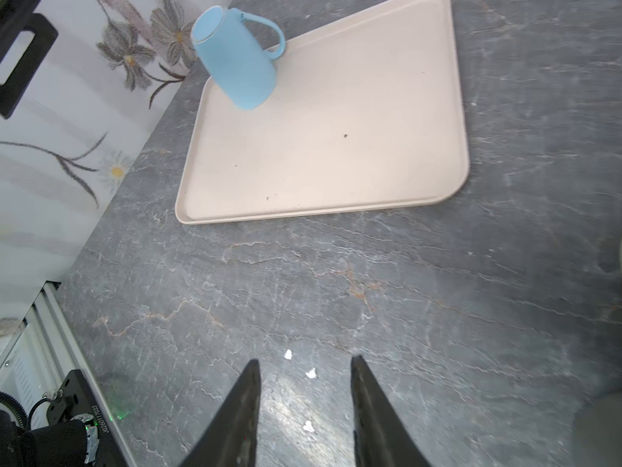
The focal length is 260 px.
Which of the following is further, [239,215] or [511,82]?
[239,215]

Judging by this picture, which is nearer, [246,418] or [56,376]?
[246,418]

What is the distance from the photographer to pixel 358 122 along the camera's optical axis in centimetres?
31.5

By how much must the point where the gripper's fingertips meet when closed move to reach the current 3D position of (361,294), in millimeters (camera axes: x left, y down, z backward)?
(-52, 8, -166)

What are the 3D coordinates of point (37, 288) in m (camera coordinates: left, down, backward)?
(0.524, 0.098, -0.496)

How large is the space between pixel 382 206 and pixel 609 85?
0.689 feet

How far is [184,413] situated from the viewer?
0.306 meters

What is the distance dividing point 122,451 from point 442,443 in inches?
14.34

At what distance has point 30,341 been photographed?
0.458 metres

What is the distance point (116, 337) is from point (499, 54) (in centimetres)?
58.8

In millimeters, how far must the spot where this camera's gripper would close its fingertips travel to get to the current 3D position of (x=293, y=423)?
200

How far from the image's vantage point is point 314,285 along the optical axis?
28.4cm

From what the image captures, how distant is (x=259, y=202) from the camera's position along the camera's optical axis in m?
0.343

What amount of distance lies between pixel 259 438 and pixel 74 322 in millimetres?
392

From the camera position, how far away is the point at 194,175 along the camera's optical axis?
41.1cm

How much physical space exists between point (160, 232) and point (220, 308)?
0.581 ft

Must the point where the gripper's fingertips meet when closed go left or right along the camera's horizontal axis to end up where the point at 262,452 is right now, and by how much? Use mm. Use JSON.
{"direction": "left", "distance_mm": 43}

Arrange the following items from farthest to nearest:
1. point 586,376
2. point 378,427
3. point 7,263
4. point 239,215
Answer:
point 7,263, point 239,215, point 586,376, point 378,427

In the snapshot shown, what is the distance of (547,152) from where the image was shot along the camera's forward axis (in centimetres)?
23.2

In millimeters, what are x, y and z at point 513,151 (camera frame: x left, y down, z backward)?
(-184, -71, -242)

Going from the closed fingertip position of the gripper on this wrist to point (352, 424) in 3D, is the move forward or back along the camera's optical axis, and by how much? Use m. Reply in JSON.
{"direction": "forward", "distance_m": 0.140}

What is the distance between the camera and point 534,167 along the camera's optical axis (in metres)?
0.232

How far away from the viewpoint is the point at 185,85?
51.0cm

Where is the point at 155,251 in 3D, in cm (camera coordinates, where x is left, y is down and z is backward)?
(24.1, 2.6, -40.4)

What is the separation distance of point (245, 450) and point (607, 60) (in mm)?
378

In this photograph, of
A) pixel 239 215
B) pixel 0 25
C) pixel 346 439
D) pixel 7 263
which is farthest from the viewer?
pixel 7 263

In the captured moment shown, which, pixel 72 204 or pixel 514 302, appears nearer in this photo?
pixel 514 302
